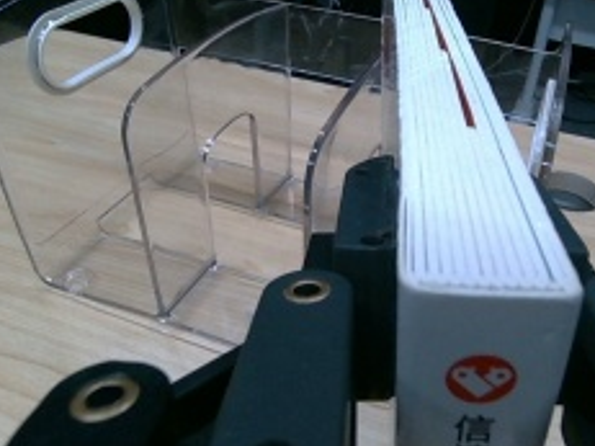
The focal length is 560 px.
Could you estimate how far the surface at [207, 137] is from the camera?
A. 0.288 m B. 0.624 m
-> A.
Is the surface at [464, 354] farther from the camera than the surface at [81, 135]?
A. No B. Yes
-> A.
How far apart are the surface at [464, 354] and the surface at [207, 137] in real space, point to point?
A. 0.936 m B. 1.847 m C. 0.240 m D. 0.474 m
-> C.
Work out how far the surface at [68, 166] is from the camera's viewpoint.
A. 0.173 m B. 0.094 m C. 0.318 m D. 0.584 m
-> C.
If I'm looking through this camera, how far away is the surface at [9, 302]?
A. 0.323 m B. 0.186 m
-> A.
